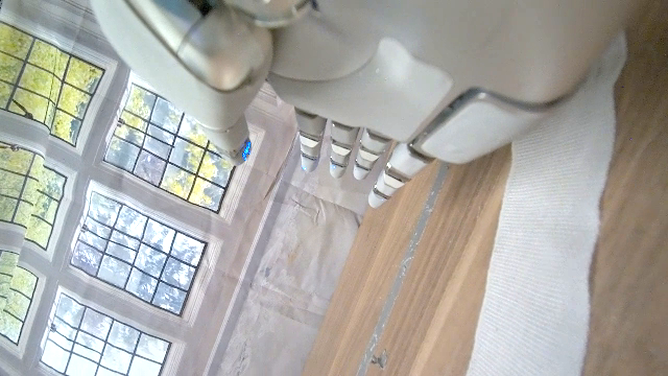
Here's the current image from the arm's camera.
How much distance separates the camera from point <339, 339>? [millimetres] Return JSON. {"value_mm": 368}
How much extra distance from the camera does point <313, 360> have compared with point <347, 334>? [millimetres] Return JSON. {"value_mm": 135}
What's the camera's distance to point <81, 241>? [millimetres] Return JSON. {"value_mm": 505}
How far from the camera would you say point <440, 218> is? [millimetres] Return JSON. {"value_mm": 212}
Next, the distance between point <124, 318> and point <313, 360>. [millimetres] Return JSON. {"value_mm": 425}
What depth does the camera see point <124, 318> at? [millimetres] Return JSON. {"value_mm": 511}
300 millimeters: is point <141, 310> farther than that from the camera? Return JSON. {"value": true}
